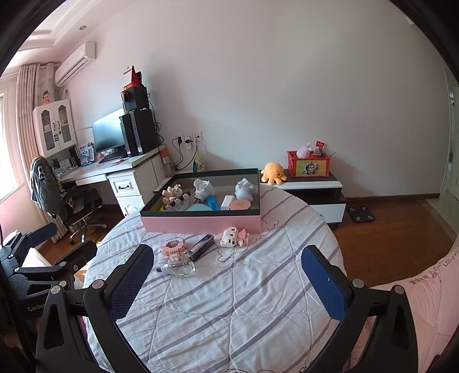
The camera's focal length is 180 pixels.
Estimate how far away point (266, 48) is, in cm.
102.8
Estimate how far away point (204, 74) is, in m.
1.205
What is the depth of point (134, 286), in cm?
7.8
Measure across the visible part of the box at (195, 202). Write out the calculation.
True span: about 29.5 cm
Edges: (145, 205), (259, 200)
Span in pixels = sqrt((259 - 145)^2 + (205 - 200)^2) = 114 px
